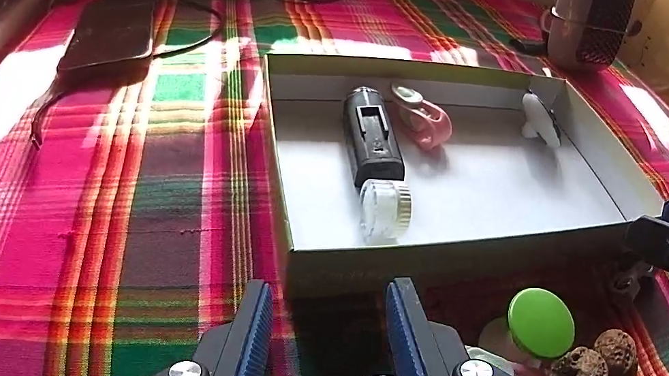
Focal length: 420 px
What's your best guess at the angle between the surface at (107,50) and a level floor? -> about 1 deg
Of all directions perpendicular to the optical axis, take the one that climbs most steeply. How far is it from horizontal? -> about 45 deg
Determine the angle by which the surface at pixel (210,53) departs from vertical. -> about 90 deg
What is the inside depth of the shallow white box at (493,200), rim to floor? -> about 0.03 meters
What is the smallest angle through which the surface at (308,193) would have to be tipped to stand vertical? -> about 88 deg
